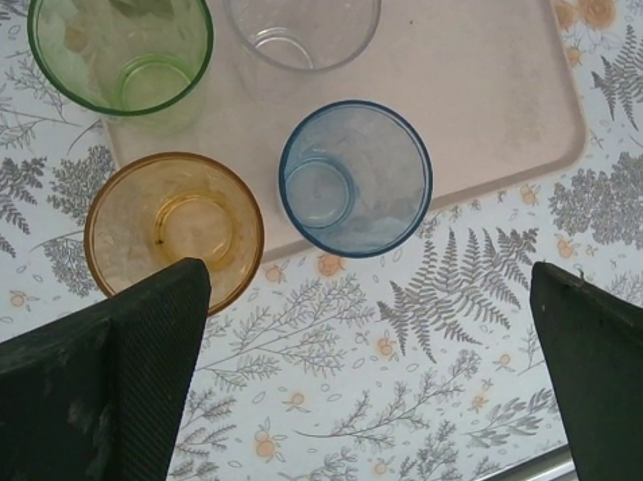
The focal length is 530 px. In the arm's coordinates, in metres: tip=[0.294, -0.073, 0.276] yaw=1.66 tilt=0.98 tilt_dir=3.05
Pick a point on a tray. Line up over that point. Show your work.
Tray: pixel (465, 58)
Spot straight below the gripper: (285, 257)
Offset right in the picture ~ 0.151 m
Offset up in the picture ~ 0.168 m
Picture right, in the arm's axes = (cos(yaw), sin(yaw)) = (cos(1.66), sin(1.66)) = (-0.089, 0.996)
Picture up, in the arm's axes = (-sin(yaw), cos(yaw)) = (-0.996, -0.089)
Move = offset right * picture right + offset up * picture up = 0.151 * (-0.089, 0.996) + 0.168 * (-0.996, -0.089) = (-0.181, 0.135) m
Goal = tip + move = (0.294, -0.073) + (-0.181, 0.135) = (0.113, 0.062) m
Distance to move = sqrt((-0.181)**2 + 0.135**2) = 0.226 m
Lined up before moving (within 0.02 m)? 0.226 >= 0.02, so no
